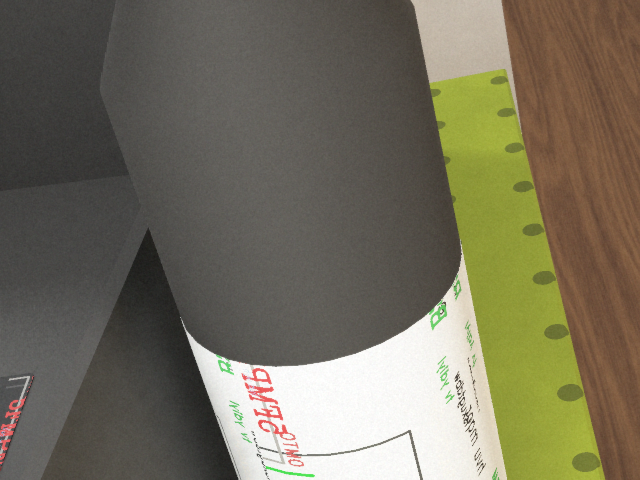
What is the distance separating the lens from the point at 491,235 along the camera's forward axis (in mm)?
652

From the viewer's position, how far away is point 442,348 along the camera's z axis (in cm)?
36.4

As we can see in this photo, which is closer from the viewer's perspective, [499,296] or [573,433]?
[573,433]

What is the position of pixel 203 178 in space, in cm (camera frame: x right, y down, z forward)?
(-2.9, -1.6, 31.8)

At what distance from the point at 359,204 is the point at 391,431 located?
7.7cm

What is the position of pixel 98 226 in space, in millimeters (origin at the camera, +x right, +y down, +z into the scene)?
(-131, -8, 744)

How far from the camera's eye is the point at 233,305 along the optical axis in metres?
0.342

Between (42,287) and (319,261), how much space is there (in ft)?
1.324

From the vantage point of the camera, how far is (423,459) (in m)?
0.375

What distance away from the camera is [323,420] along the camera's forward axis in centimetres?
35.9

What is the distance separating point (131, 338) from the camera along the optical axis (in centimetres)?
37.6

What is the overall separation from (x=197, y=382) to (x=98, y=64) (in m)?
0.363

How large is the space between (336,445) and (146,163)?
10.1cm

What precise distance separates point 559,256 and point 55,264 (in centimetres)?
123.5

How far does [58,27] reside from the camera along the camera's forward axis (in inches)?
28.92

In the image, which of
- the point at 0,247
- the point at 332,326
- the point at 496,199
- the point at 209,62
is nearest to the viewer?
the point at 209,62

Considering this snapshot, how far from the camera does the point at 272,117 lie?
1.003 ft

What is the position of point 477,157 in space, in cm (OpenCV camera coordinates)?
(9.0, -4.7, 71.9)

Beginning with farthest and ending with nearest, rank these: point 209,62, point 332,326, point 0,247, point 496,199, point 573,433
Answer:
point 0,247, point 496,199, point 573,433, point 332,326, point 209,62

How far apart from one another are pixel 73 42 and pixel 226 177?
0.451m

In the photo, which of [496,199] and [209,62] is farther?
[496,199]

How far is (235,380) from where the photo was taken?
1.188ft

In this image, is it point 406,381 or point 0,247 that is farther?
point 0,247
